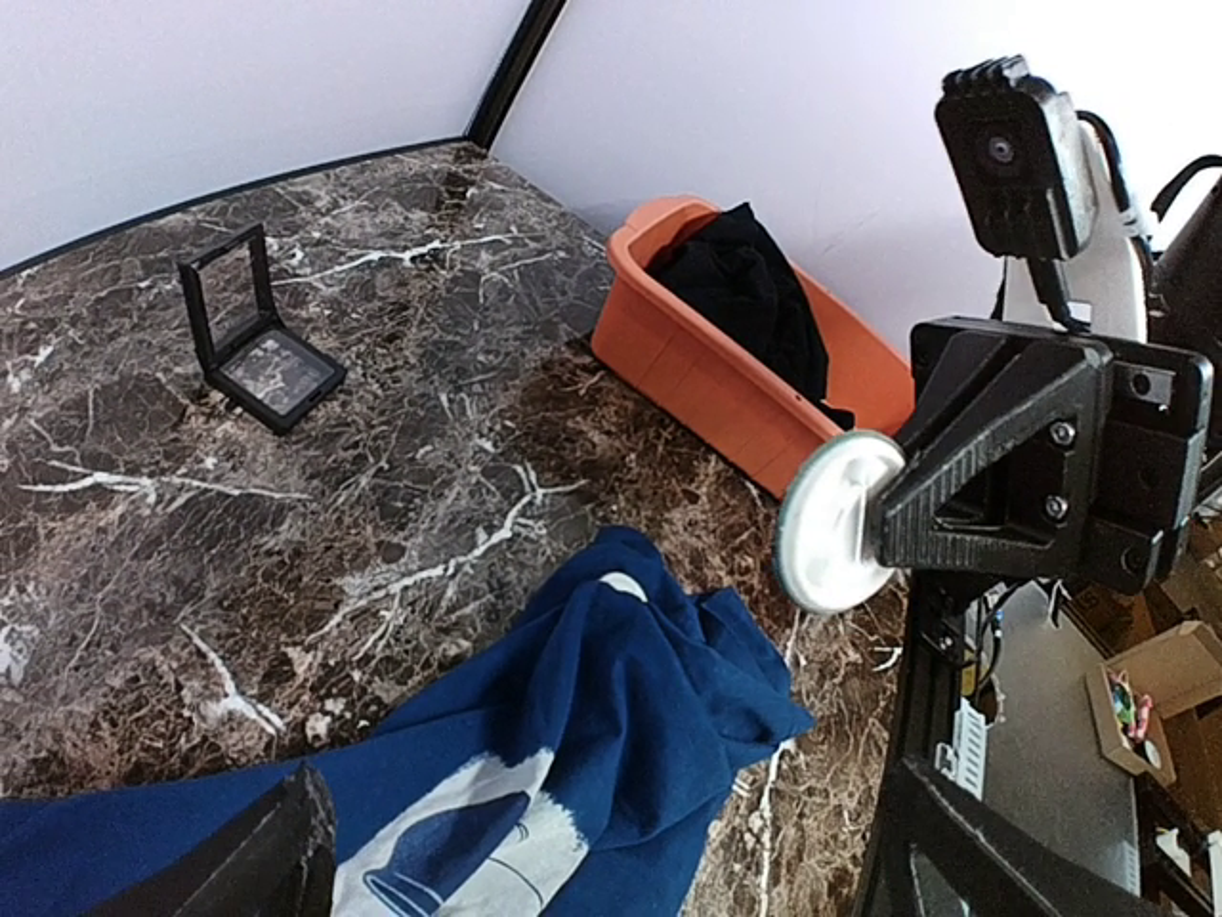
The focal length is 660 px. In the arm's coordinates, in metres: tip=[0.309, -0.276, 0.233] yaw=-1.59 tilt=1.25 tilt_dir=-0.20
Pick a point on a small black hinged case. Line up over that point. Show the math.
Small black hinged case: pixel (258, 339)
Where the gripper would land: (390, 895)
Gap right in the image ≈ -0.148 m
Gap up in the image ≈ 0.310 m
Image right, in the arm's axes = (cos(yaw), sin(yaw)) = (cos(-1.59), sin(-1.59)) = (-0.019, -1.000)
Image up, in the arm's axes = (-sin(yaw), cos(yaw)) = (1.000, -0.019)
Move = gap right × image right + gap up × image up = -0.148 × (-0.019, -1.000) + 0.310 × (1.000, -0.019) = (0.313, 0.142) m
Goal = tip + move = (0.309, -0.276) + (0.313, 0.142) = (0.622, -0.134) m
Length of the move = √(0.313² + 0.142²) = 0.344 m
Lined up before moving (within 0.02 m)? 0.344 ≥ 0.02, so no
